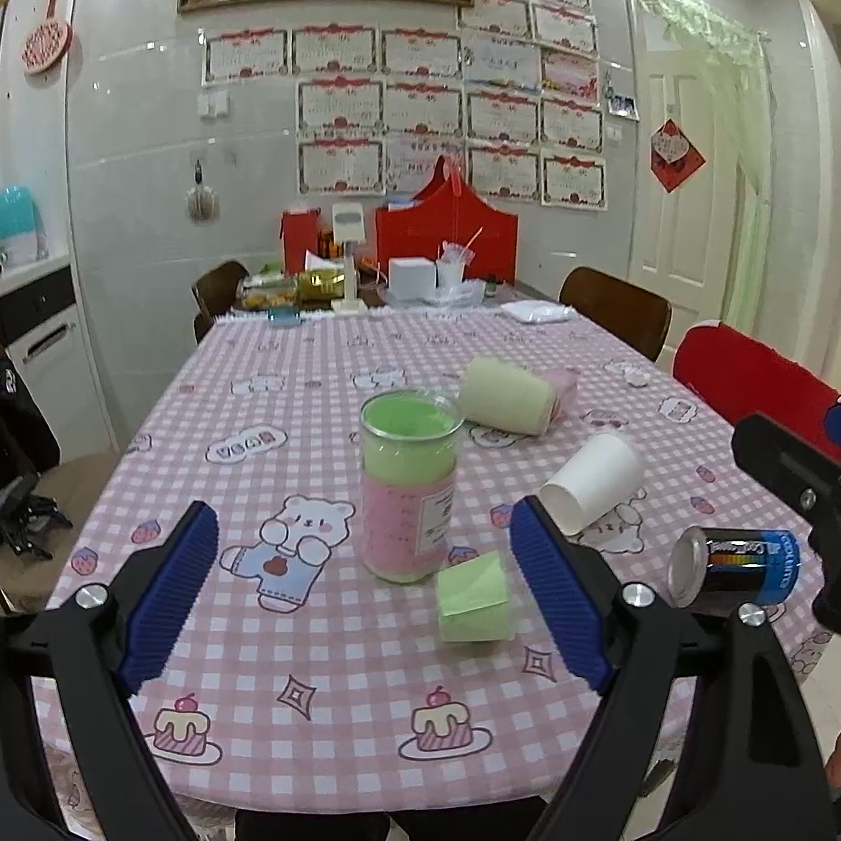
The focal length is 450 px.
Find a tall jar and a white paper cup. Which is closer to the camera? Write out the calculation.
Tall jar: at (407, 550), depth ≈ 29.5 cm
White paper cup: at (603, 476), depth ≈ 33.5 cm
Depths: 29.5 < 33.5
Closer to the camera: tall jar
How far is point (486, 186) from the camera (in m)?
1.33
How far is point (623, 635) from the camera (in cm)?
6.5
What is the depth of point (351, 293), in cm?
95.6
